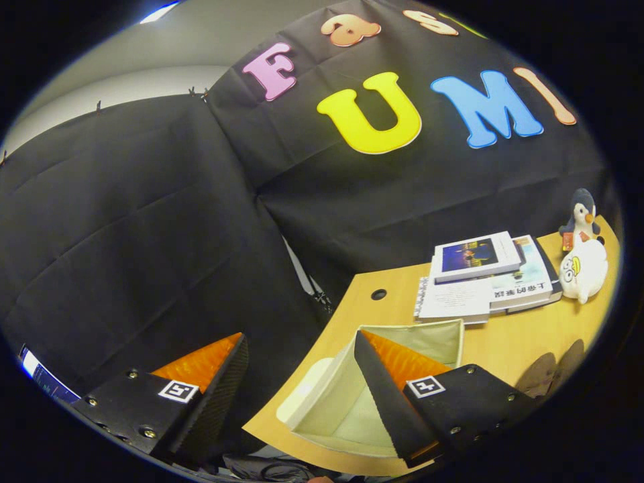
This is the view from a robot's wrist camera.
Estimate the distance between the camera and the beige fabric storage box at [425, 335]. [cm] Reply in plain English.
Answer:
Approximately 31.2 cm.
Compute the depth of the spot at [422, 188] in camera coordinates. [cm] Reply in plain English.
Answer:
It's about 69.5 cm away.
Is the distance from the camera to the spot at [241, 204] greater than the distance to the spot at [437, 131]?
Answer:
yes
